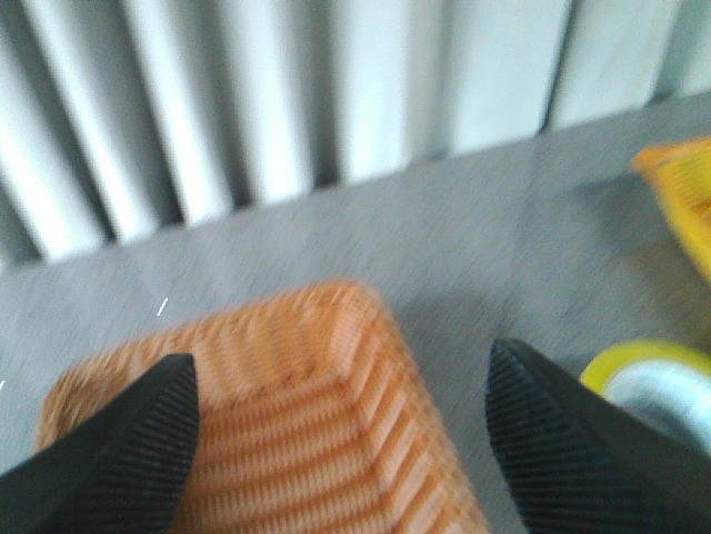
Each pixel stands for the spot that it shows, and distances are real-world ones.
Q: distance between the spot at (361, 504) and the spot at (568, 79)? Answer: 51.8 centimetres
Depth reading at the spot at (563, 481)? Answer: 8.2 centimetres
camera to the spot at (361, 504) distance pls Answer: 35.9 centimetres
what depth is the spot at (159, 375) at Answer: 9.6 centimetres
